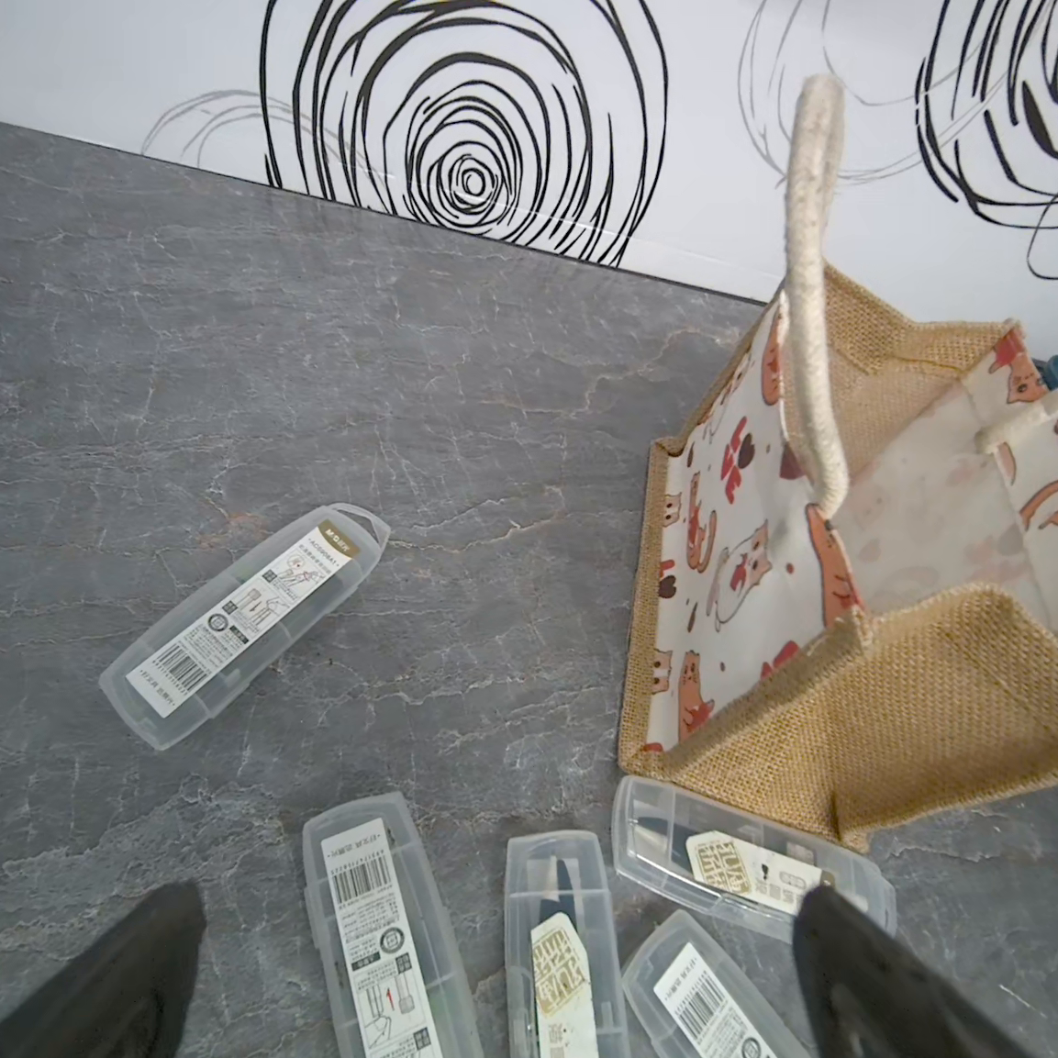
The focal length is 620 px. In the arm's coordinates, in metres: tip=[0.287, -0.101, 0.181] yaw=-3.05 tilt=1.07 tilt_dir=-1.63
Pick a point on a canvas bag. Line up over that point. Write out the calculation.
Canvas bag: pixel (952, 705)
Where the gripper would land: (385, 956)
Offset right in the picture ≈ 0.203 m
Offset up in the picture ≈ 0.076 m
Picture right, in the arm's axes = (cos(yaw), sin(yaw)) = (cos(-3.05), sin(-3.05)) = (-0.996, -0.091)
Picture up, in the arm's axes = (-sin(yaw), cos(yaw)) = (0.091, -0.996)
Move = offset right × picture right + offset up × picture up = 0.203 × (-0.996, -0.091) + 0.076 × (0.091, -0.996) = (-0.195, -0.094) m
New position = tip + move = (0.287, -0.101) + (-0.195, -0.094) = (0.092, -0.195) m
Length of the move = √((-0.195)² + (-0.094)²) = 0.216 m
Lined up to begin with (within 0.02 m)? 0.216 ≥ 0.02, so no
